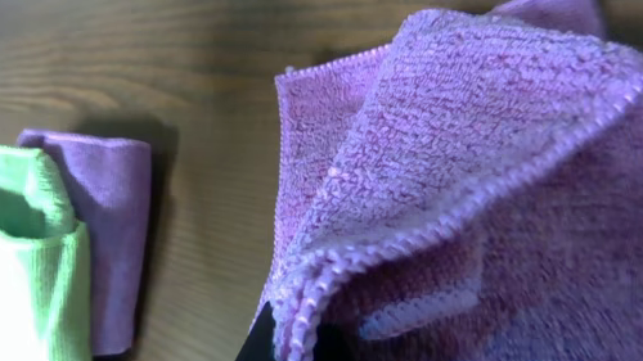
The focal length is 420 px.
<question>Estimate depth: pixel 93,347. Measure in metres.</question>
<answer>Roughly 0.224 metres.</answer>
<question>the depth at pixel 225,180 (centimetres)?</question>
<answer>The depth is 23.0 centimetres.</answer>
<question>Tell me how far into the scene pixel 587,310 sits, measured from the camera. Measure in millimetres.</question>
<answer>About 132 millimetres.</answer>
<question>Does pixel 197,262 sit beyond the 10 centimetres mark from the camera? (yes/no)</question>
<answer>Yes.</answer>
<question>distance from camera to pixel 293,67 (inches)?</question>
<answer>Roughly 8.6 inches from the viewpoint.</answer>
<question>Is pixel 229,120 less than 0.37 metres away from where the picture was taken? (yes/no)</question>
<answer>Yes.</answer>
